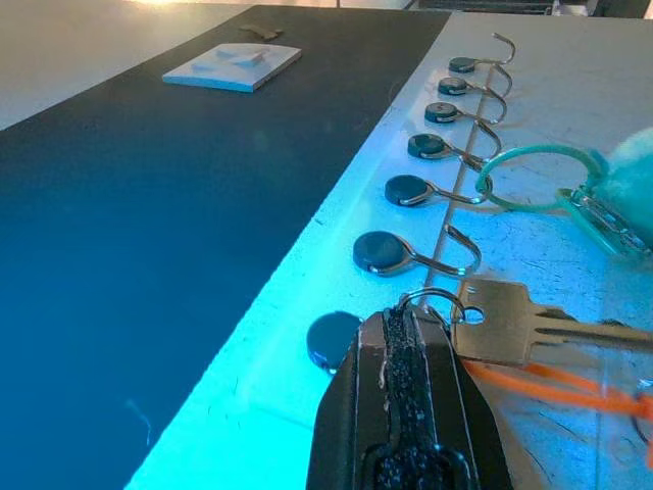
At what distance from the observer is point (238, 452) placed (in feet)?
0.366

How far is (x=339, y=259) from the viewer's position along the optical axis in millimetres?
165

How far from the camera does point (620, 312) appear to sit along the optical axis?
0.137 m

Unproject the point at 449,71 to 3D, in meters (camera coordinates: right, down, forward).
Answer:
(0.091, -0.131, 0.314)

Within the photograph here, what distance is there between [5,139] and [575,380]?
13.41 inches

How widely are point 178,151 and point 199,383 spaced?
0.531 ft

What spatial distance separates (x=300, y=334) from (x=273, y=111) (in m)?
0.188

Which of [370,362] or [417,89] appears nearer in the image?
[370,362]

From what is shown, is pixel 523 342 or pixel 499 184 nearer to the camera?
pixel 523 342

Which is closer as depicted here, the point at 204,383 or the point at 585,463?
the point at 585,463

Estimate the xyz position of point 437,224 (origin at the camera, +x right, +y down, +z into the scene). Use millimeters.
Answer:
(45, -8, 175)

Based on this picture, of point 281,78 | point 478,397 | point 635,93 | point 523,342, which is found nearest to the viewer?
point 478,397

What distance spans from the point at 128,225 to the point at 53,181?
0.072 m

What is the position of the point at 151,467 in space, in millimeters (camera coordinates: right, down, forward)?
(-48, 60, 111)

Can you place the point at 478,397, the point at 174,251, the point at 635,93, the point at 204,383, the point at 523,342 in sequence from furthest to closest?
1. the point at 635,93
2. the point at 174,251
3. the point at 204,383
4. the point at 523,342
5. the point at 478,397

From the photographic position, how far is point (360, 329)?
0.096 m

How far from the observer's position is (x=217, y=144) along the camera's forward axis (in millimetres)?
252

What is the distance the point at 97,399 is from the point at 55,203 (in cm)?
13.0

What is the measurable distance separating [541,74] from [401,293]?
24.5 cm

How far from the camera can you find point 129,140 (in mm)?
263

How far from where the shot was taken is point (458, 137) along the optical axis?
233 mm

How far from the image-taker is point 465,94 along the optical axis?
278mm

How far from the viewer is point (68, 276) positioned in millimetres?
173
